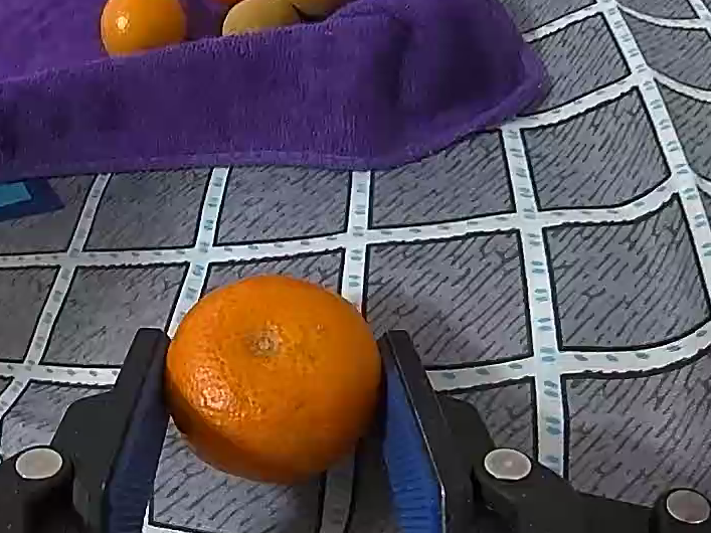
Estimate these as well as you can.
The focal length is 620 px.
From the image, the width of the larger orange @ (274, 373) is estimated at 37 millimetres.
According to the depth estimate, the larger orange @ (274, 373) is 99 millimetres from the camera.
